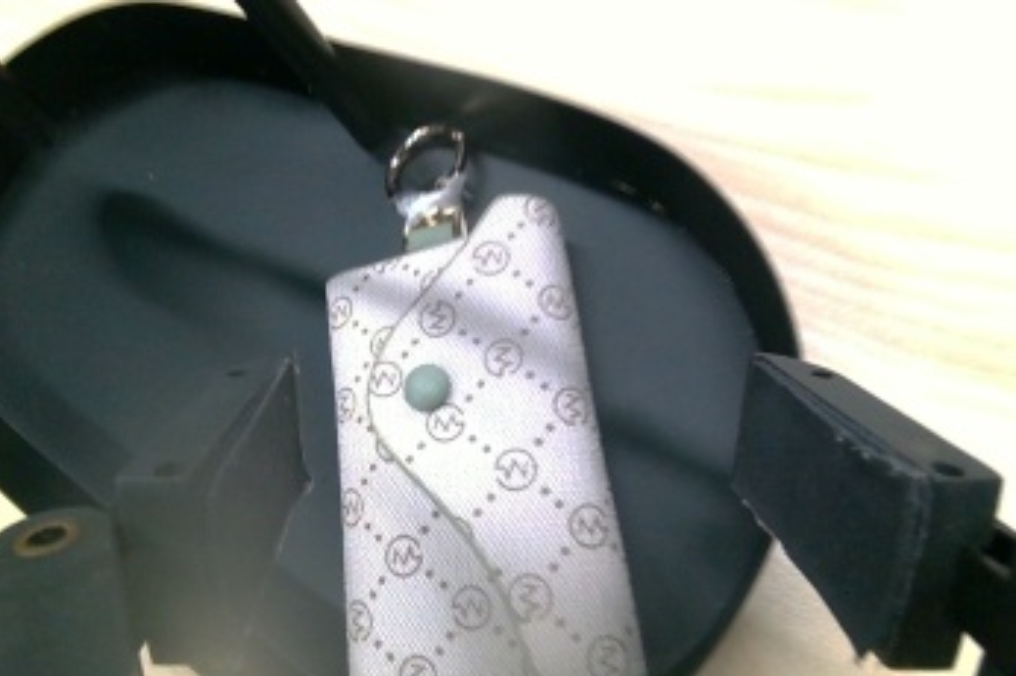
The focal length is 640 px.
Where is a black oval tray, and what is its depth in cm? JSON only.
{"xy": [33, 295], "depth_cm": 23.1}
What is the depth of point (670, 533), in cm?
14.1
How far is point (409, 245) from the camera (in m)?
0.173
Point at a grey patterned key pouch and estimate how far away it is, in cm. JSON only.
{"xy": [474, 442], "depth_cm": 13.6}
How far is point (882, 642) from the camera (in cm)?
7.1
